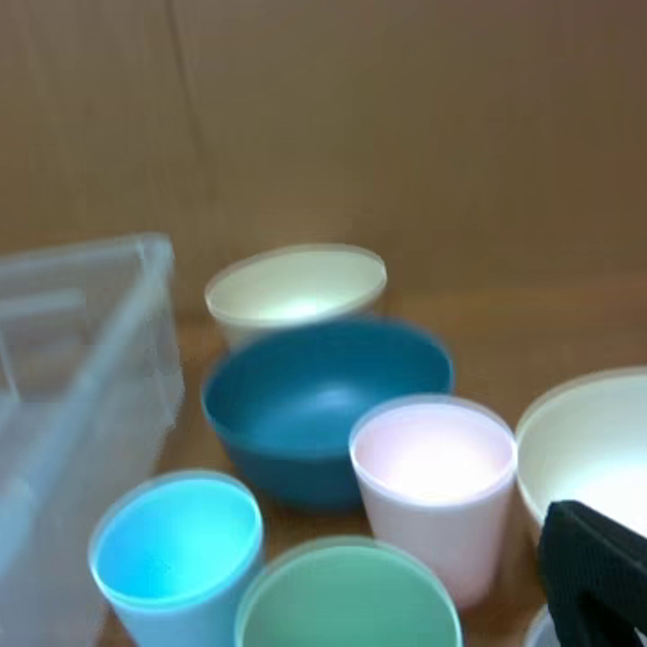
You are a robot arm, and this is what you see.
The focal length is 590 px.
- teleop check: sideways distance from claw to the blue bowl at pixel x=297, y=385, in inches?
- With respect to the gripper tips, the lateral displacement of the blue bowl at pixel x=297, y=385 is 1.3 inches to the right.
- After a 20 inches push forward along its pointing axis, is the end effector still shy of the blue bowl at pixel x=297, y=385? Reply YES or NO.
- NO
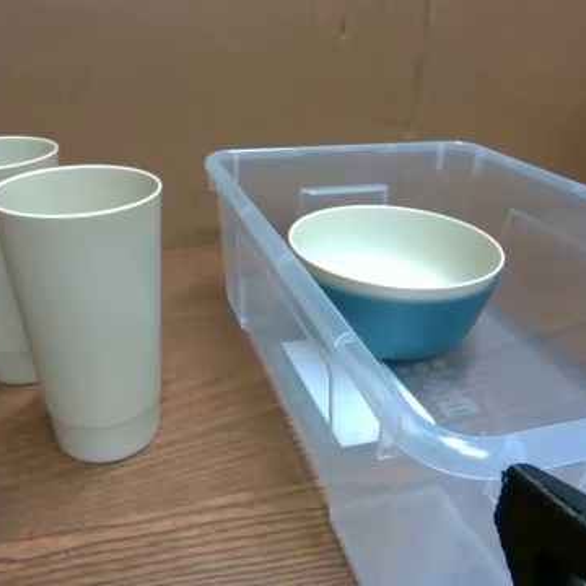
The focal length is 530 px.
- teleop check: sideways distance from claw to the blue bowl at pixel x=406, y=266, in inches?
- With respect to the gripper tips, the lateral displacement of the blue bowl at pixel x=406, y=266 is 5.8 inches to the right.
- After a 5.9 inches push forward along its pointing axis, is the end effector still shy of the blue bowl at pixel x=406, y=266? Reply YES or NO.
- YES
